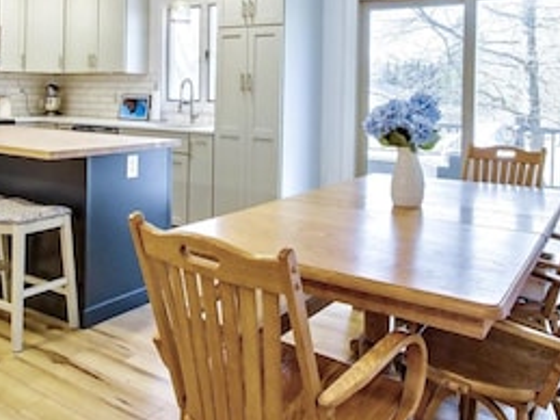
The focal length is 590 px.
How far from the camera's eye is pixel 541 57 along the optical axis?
393 cm

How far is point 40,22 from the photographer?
5785 millimetres

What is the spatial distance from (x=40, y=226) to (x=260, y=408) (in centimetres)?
190

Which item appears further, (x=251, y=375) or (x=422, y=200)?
(x=422, y=200)

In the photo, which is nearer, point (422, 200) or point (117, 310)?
point (422, 200)

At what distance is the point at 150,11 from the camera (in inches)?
222

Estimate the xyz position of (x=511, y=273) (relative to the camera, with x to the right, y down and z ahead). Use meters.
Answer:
(0.60, 0.15, 1.64)

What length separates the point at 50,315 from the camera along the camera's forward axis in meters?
3.32

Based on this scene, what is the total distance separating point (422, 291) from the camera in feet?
4.85

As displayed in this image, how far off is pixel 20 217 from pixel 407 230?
181 cm

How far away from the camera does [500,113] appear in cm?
414

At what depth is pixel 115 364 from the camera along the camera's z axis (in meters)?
2.80

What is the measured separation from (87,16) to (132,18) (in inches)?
21.7

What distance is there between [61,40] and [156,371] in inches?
169

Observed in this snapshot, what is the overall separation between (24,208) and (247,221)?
55.6 inches

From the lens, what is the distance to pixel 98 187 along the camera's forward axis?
3.10 m

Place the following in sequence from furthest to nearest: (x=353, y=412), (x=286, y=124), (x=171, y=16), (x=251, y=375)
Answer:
(x=171, y=16) > (x=286, y=124) > (x=353, y=412) > (x=251, y=375)

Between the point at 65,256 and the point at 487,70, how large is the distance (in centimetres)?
301

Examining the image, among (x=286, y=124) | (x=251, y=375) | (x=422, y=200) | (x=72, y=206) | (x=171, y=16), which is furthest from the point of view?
(x=171, y=16)

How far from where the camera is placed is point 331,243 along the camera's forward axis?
6.10 feet

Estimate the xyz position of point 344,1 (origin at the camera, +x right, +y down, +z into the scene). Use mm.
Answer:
(509, -1647, 4463)

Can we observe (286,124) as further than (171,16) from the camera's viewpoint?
No

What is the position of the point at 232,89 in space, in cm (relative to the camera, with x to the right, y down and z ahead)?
(-37, -94, 448)
